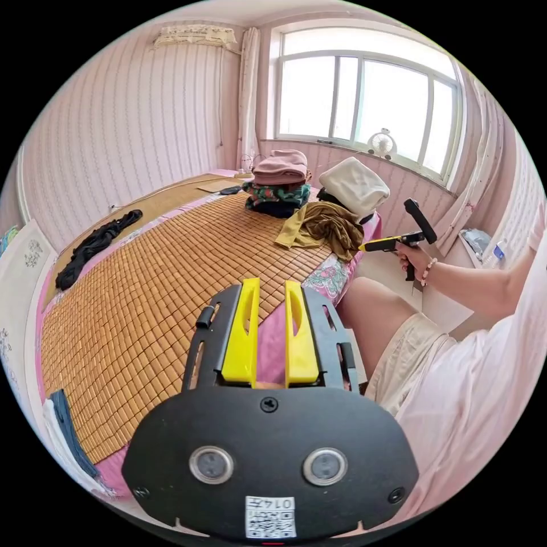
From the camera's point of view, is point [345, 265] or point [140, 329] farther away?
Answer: Point [345, 265]
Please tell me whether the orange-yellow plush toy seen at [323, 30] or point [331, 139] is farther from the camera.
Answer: I'd need a view that shows the orange-yellow plush toy, and this one doesn't.
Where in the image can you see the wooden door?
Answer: This photo doesn't show any wooden door.
